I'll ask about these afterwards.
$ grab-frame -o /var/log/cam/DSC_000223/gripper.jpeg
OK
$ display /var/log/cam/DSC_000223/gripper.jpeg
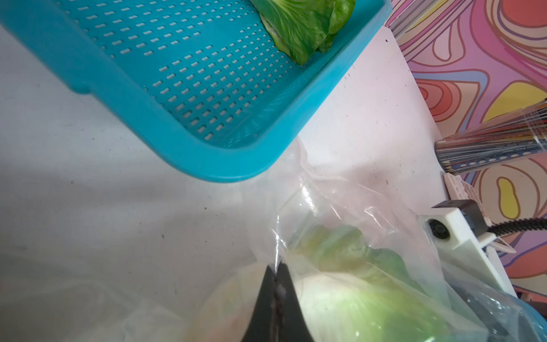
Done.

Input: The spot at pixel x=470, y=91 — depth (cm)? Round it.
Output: 49cm
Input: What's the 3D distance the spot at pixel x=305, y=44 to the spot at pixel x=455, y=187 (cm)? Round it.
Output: 41cm
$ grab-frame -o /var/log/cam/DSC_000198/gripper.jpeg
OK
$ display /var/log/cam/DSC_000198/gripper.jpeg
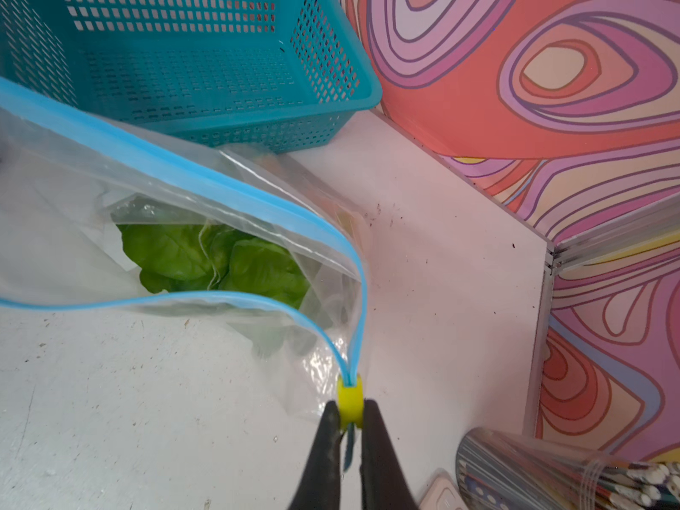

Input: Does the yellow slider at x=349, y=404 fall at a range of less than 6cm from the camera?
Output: no
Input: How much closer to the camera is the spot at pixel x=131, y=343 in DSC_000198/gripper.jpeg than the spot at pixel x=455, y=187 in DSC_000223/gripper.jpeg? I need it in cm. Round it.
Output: 11cm
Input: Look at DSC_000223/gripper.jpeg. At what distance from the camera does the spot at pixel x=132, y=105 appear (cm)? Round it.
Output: 7cm
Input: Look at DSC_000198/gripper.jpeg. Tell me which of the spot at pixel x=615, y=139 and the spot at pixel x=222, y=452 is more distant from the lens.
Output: the spot at pixel x=615, y=139
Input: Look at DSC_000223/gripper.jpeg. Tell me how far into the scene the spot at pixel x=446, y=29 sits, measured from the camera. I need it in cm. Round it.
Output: 51cm
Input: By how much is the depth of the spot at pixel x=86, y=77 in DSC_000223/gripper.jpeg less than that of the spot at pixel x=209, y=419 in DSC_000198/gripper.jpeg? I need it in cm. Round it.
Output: 21cm
